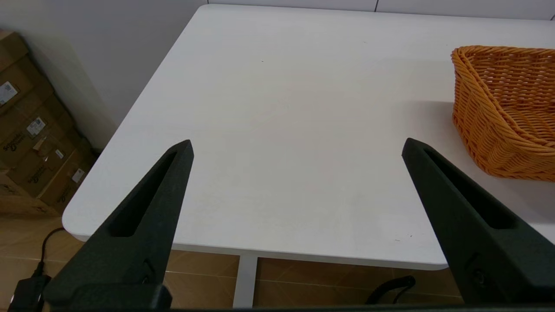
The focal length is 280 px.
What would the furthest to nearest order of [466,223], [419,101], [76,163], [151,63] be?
[76,163] > [151,63] > [419,101] > [466,223]

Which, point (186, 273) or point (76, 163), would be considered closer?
point (186, 273)

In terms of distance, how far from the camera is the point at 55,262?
1060mm

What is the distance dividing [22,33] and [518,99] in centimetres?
124.0

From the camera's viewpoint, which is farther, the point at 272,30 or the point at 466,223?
the point at 272,30

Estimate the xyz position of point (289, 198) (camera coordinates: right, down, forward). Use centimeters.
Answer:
(0.9, 4.3, 31.4)

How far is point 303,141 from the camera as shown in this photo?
1.221 feet

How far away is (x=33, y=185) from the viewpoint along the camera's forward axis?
99.8 centimetres

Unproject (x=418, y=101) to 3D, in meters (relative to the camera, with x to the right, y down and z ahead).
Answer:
(0.215, -0.092, 0.438)

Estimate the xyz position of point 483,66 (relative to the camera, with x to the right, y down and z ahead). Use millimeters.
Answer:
(278, -128, 382)

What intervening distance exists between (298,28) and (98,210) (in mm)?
497

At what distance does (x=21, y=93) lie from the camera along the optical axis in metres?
0.895

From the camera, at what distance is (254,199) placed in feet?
1.022

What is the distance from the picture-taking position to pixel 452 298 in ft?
2.953

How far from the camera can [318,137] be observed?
37.7cm

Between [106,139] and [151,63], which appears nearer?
[151,63]

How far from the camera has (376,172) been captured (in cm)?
34.2

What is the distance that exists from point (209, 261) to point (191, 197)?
2.725ft

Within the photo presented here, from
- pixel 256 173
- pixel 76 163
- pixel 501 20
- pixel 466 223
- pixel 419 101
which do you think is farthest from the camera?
pixel 76 163

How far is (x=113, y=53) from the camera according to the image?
831mm

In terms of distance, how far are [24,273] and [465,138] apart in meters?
1.443

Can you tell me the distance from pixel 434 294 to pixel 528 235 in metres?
1.032

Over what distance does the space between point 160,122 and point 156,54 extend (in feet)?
1.779
